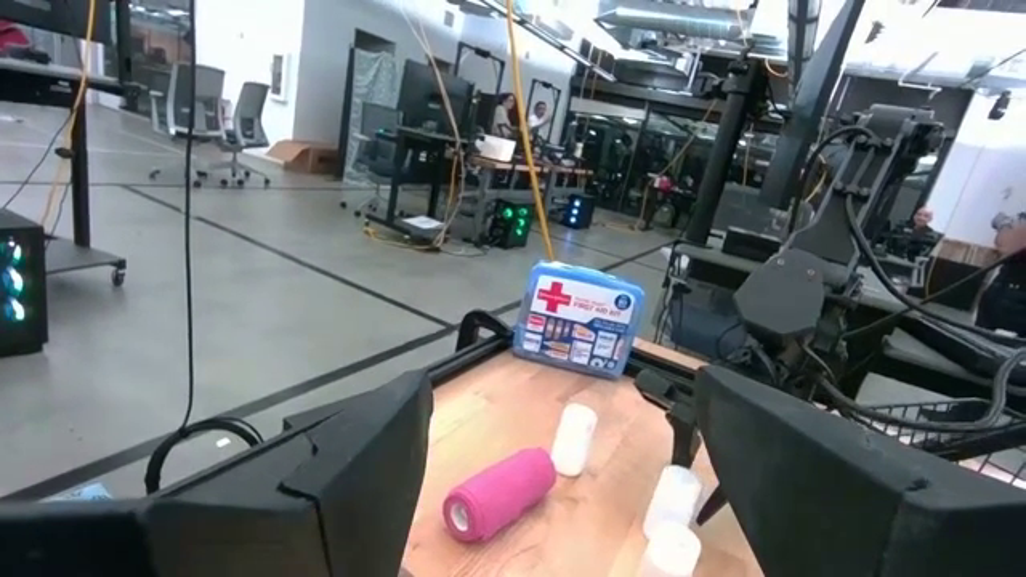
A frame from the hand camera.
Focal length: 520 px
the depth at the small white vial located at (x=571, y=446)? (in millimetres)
Depth: 483mm.
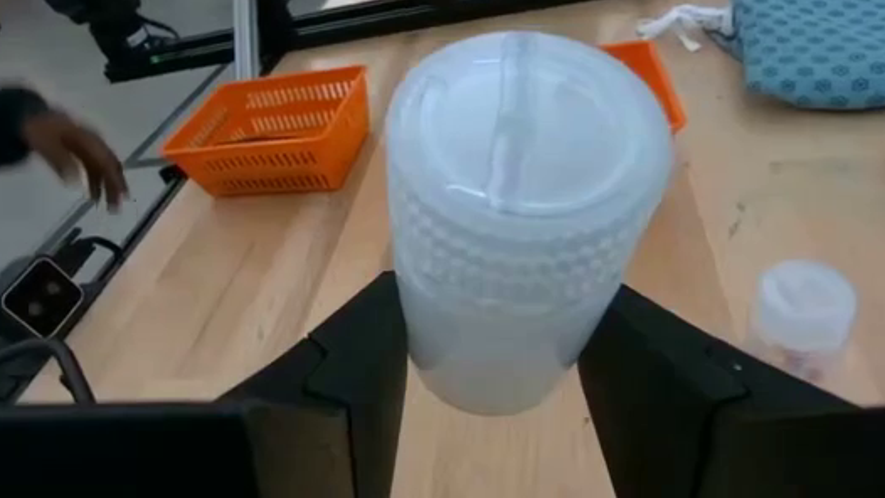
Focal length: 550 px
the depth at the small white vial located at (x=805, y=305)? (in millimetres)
Depth: 196mm.
